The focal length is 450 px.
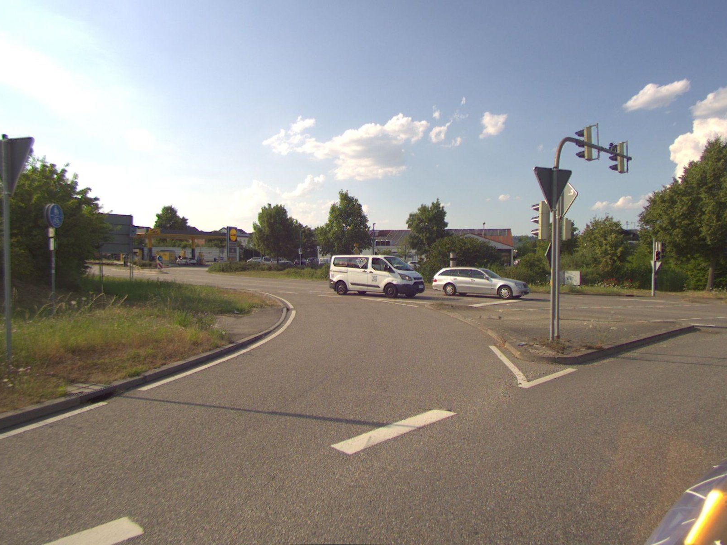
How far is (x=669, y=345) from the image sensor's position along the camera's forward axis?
905cm

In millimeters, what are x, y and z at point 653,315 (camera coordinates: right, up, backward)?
(9014, -1287, -14626)

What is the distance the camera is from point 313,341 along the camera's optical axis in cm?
912

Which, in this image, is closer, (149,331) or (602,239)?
(149,331)

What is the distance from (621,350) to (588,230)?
35.5 metres

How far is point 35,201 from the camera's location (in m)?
15.3

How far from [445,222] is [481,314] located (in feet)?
119

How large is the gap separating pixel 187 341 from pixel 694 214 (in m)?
34.2

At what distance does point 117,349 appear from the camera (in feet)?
23.3

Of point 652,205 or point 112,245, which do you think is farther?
point 652,205

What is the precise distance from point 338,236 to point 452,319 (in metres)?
41.1

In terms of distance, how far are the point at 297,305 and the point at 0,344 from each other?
11.1m

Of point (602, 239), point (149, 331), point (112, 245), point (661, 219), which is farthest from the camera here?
point (602, 239)

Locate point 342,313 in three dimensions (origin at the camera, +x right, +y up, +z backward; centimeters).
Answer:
(-69, -125, -1426)

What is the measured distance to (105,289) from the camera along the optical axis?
69.1ft

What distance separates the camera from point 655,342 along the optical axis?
9.30m

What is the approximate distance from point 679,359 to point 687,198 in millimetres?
28280

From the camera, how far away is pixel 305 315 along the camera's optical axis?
13738mm

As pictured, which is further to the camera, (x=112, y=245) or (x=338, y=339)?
(x=112, y=245)

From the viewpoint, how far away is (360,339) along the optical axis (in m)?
9.21

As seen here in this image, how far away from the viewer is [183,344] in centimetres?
762

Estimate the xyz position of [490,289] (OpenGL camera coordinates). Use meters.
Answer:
(6.12, -0.80, -22.34)

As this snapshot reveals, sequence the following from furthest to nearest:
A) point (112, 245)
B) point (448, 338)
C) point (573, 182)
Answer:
point (112, 245) > point (448, 338) > point (573, 182)
